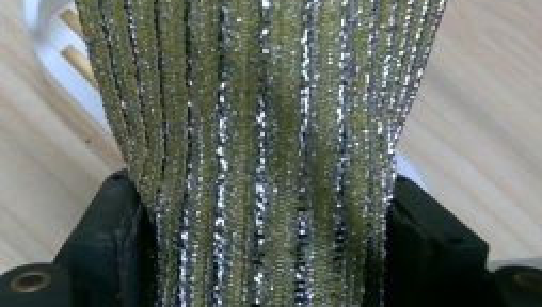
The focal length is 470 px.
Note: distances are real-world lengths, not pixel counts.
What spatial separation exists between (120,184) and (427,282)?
0.190ft

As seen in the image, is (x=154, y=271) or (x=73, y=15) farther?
(x=73, y=15)

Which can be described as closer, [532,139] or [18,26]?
[18,26]

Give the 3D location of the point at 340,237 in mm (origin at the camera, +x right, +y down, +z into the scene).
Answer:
(11, 14, 77)

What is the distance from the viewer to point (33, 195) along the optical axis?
150 mm

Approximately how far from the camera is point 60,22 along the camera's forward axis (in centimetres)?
15.3

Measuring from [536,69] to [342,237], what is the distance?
0.198 meters

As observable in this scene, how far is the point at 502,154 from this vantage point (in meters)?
0.213

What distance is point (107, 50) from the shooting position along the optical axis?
0.073 metres

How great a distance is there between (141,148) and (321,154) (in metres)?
0.030

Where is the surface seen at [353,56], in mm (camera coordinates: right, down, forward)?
(12, -14, 72)

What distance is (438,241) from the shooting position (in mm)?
75

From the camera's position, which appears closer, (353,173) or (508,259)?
(353,173)

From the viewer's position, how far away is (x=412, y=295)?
7.9 centimetres

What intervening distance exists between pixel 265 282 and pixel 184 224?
1.6 centimetres

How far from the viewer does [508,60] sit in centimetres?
22.9

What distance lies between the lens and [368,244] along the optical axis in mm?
79

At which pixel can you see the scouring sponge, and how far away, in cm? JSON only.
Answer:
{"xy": [263, 109], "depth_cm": 7.1}
